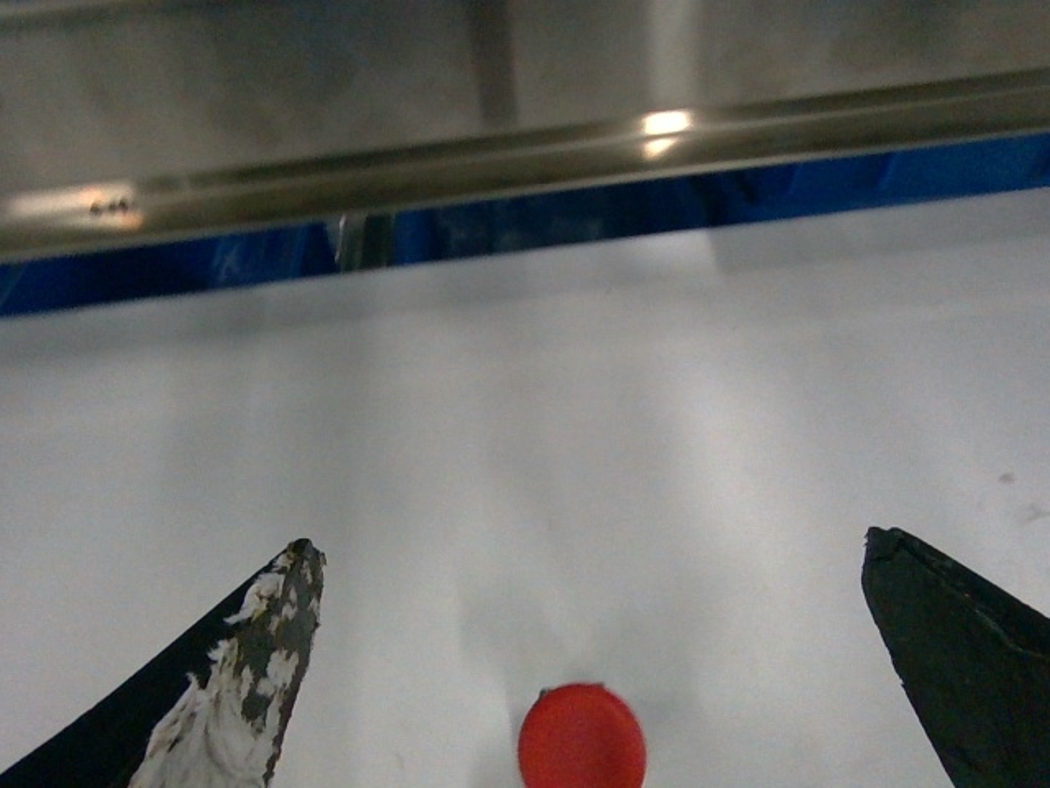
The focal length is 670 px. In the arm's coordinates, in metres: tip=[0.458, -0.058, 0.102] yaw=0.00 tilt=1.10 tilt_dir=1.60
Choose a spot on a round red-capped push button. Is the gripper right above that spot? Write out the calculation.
Round red-capped push button: at (579, 741)
Where the gripper would land: (596, 688)
Gap right in the picture ~ -0.006 m
Gap up in the picture ~ -0.014 m
Picture right, in the arm's axes = (cos(yaw), sin(yaw)) = (cos(0.00), sin(0.00)) = (1.000, 0.000)
Picture up, in the arm's axes = (-sin(yaw), cos(yaw)) = (0.000, 1.000)
Move = gap right * picture right + gap up * picture up = -0.006 * (1.000, 0.000) + (-0.014) * (0.000, 1.000) = (-0.006, -0.014) m
Target = tip + move = (0.458, -0.058) + (-0.006, -0.014) = (0.452, -0.072) m
Length of the move = sqrt((-0.006)**2 + (-0.014)**2) = 0.015 m
Lined up (within 0.02 m)? 0.015 < 0.02, so yes
